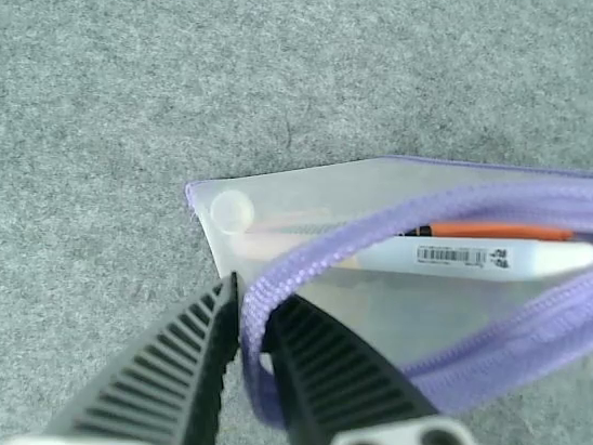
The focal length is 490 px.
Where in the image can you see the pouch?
(390, 275)

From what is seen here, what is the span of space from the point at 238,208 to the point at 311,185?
0.05 m

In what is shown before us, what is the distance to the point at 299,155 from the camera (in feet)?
1.02

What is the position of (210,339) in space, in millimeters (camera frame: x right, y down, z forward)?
(-19, 25, 105)

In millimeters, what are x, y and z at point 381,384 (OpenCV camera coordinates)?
(16, 30, 92)

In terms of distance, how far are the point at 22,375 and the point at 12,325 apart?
1.12 inches

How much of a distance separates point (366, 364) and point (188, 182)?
223 mm

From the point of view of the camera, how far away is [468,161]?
0.32m

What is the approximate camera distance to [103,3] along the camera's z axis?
307mm

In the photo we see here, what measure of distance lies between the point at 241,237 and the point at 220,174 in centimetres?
4.3

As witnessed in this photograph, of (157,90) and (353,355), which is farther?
(157,90)

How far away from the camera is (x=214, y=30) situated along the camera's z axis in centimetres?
31.5

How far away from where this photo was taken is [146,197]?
0.29 m

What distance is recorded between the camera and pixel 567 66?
0.34 metres

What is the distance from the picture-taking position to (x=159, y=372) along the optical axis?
0.09m

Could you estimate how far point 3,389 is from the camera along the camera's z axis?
0.891ft

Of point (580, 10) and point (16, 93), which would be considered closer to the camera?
point (16, 93)

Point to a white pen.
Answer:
(476, 258)

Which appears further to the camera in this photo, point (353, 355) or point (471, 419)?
point (471, 419)
